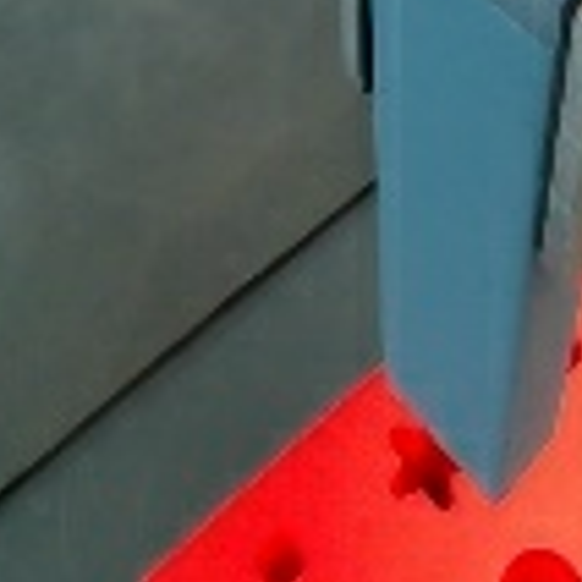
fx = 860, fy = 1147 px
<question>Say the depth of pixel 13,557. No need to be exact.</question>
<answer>The depth is 0.41 m.</answer>
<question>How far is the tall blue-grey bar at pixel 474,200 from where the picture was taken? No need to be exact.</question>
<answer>It's about 0.14 m away.</answer>
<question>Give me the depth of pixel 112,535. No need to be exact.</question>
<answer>Estimated at 0.41 m.</answer>
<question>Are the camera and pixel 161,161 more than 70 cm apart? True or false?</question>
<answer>False.</answer>
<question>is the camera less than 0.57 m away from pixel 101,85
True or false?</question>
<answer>True.</answer>
